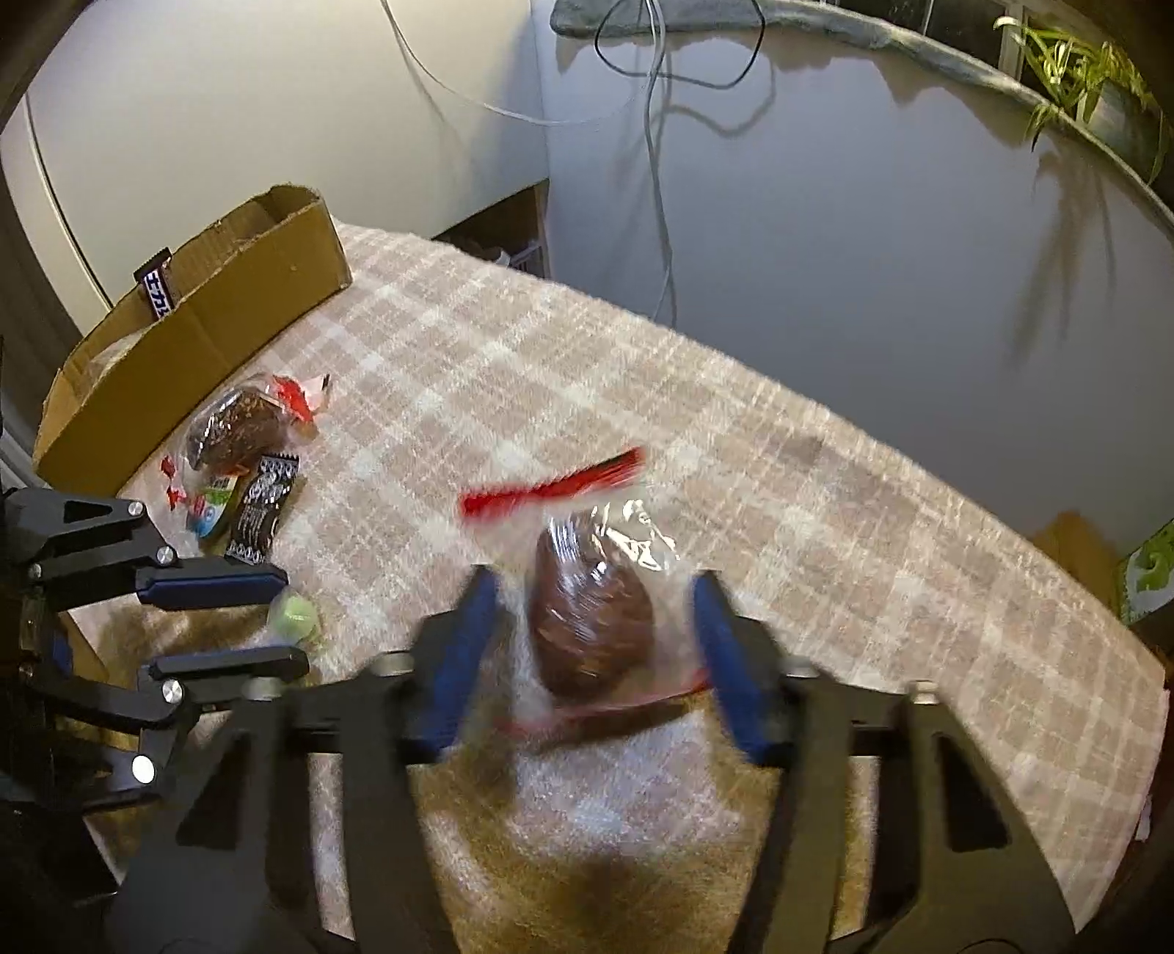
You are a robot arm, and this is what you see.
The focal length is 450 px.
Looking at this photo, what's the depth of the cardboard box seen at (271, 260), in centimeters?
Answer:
19.1 centimeters.
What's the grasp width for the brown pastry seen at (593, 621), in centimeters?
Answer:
2.9 centimeters.
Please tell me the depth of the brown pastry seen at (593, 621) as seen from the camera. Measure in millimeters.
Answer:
101 millimeters.
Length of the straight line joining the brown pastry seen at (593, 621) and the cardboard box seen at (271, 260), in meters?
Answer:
0.255 meters.
